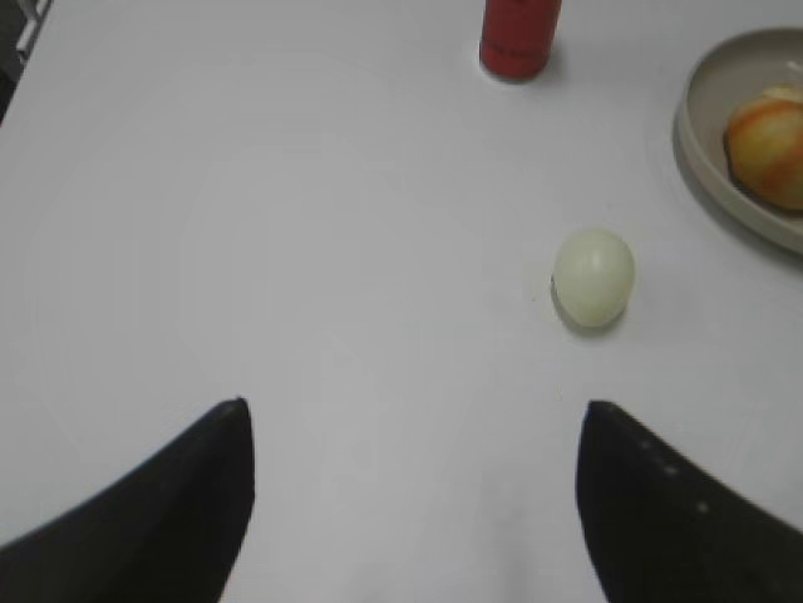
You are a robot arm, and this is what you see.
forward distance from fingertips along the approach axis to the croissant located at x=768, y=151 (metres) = 0.314
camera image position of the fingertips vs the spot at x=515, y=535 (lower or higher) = higher
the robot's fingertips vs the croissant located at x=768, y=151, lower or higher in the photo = lower
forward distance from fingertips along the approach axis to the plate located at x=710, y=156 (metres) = 0.354
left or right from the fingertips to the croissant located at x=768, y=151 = right
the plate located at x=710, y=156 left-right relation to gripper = right
